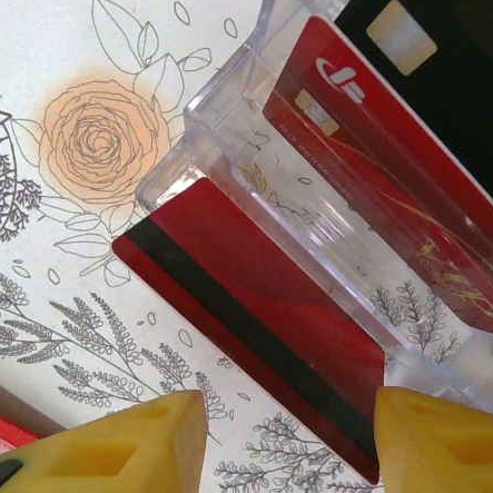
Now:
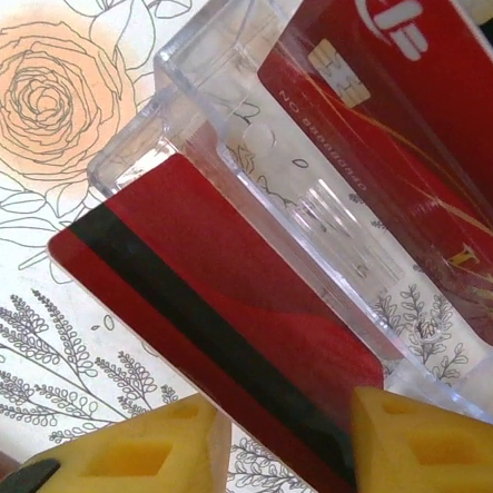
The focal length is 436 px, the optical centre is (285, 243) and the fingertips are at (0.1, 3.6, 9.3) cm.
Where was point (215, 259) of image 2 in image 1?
[234, 260]
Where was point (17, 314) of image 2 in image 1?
[78, 313]
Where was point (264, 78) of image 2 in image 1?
[267, 115]
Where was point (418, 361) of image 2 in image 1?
[417, 348]
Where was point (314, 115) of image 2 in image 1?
[306, 142]
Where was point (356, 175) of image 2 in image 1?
[344, 187]
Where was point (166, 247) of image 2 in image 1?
[196, 251]
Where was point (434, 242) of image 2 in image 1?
[410, 238]
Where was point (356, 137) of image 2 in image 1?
[338, 158]
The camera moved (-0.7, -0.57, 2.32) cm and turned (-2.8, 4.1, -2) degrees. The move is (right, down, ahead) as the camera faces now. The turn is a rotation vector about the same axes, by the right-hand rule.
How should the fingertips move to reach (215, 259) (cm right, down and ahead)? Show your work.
Match in image 1: (234, 260)
Lens distortion: small
Corrected for the turn = (234, 260) rotated by (2.8, -4.1, 2) degrees = (202, 236)
Shift in y = 236 - 259 = -23 px
Pixels from centre = 236 - 243 = -7 px
Depth = (focal length * move down - pixels from centre * move ahead) / shift = (436 * (-0.57) - (-7) * 2.32) / (-23) = (-248.52 - (-16.24)) / (-23) = -232.28 / (-23) = 10.1 cm
Right of the camera = (x - centre x) * depth / focal length = (215 - 285) * 10.1 / 436 = -1.6 cm
Down from the camera = (y - centre y) * depth / focal length = (259 - 243) * 10.1 / 436 = 0.4 cm
From the fingertips = (right, down, depth) - fingertips = (-1.6, 0.4, 10.1) - (0.1, 3.6, 9.3) = (-1.7, -3.2, 0.8) cm
If I closed now, would that point be between the fingertips? no
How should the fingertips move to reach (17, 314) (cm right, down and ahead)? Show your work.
Match in image 1: (78, 313)
Lens distortion: small
Corrected for the turn = (78, 313) rotated by (2.8, -4.1, 2) degrees = (38, 285)
Shift in y = 285 - 314 = -29 px
Pixels from centre = 285 - 243 = 42 px
Depth = (focal length * move down - pixels from centre * move ahead) / shift = (436 * (-0.57) - 42 * 2.32) / (-29) = (-248.52 - 97.44) / (-29) = -345.96 / (-29) = 11.9 cm
Right of the camera = (x - centre x) * depth / focal length = (17 - 285) * 11.9 / 436 = -7.3 cm
Down from the camera = (y - centre y) * depth / focal length = (314 - 243) * 11.9 / 436 = 1.9 cm
From the fingertips = (right, down, depth) - fingertips = (-7.3, 1.9, 11.9) - (0.1, 3.6, 9.3) = (-7.4, -1.7, 2.6) cm
If I closed now, would that point be between the fingertips? no
